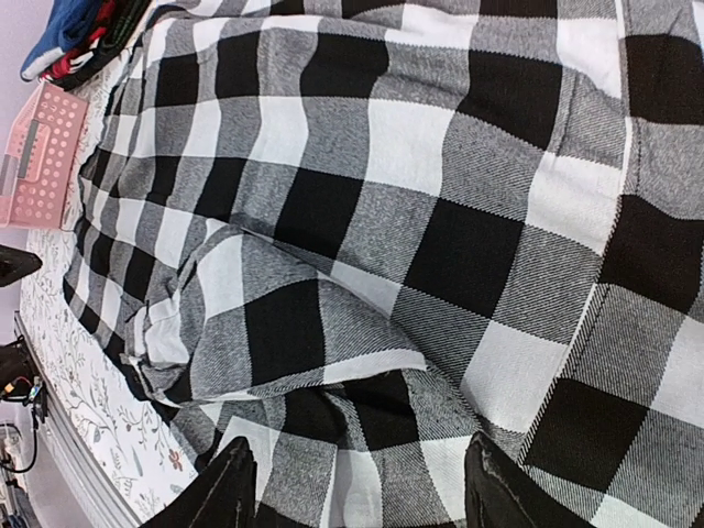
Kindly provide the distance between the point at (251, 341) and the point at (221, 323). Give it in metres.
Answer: 0.020 metres
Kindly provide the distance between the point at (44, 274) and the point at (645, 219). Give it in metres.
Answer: 0.679 metres
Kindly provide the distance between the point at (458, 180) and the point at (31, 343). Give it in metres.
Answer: 0.724 metres
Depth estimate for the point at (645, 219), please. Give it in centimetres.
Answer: 10.7 centimetres
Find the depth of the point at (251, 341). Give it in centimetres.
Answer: 16.0 centimetres
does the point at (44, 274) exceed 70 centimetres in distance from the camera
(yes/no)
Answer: No
